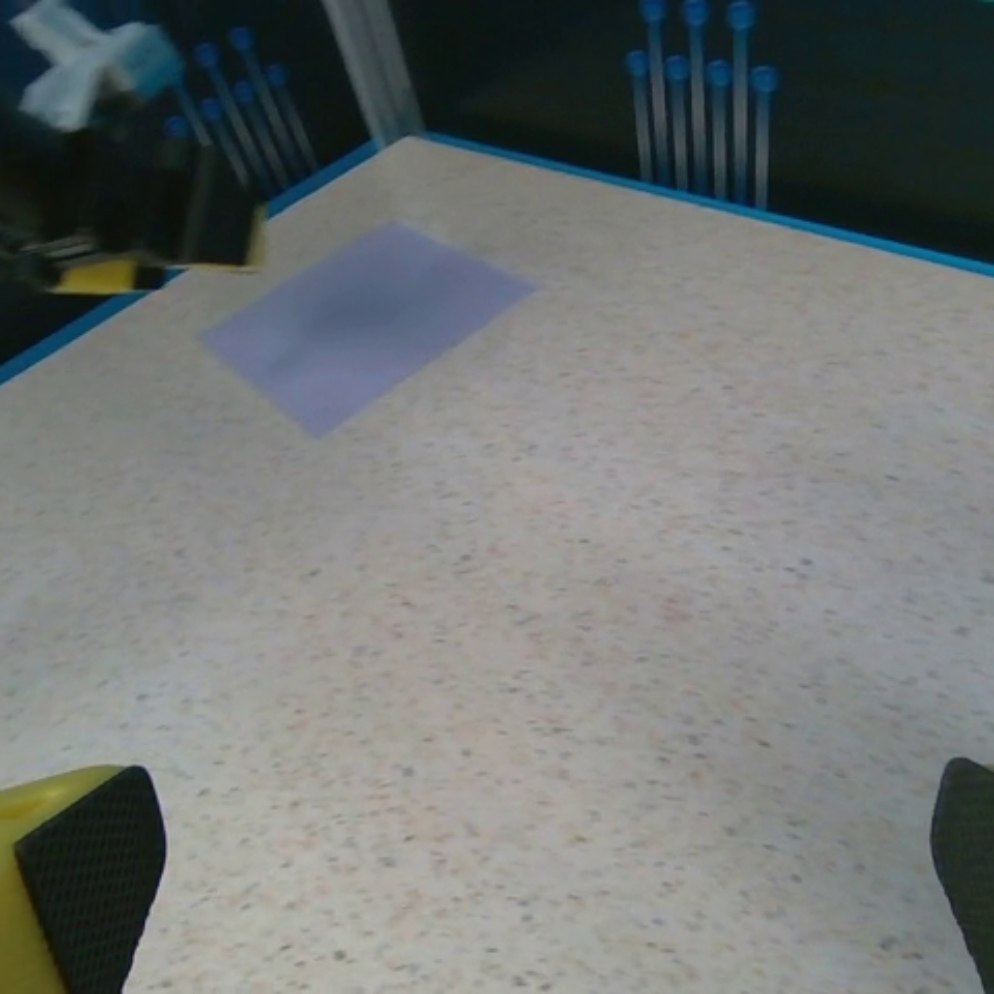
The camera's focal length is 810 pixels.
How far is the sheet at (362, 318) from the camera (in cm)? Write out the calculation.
Physical span ≈ 19.3 cm
Edge pixels: (257, 389), (460, 253)
Apparent span = sqrt((460 - 257)^2 + (389 - 253)^2) = 244 px
Distance = focal length * physical span / apparent span = 810 * 19.3 / 244 = 64.1 cm
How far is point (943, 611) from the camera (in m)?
0.35
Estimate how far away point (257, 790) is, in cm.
36.1
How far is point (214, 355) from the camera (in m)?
0.61
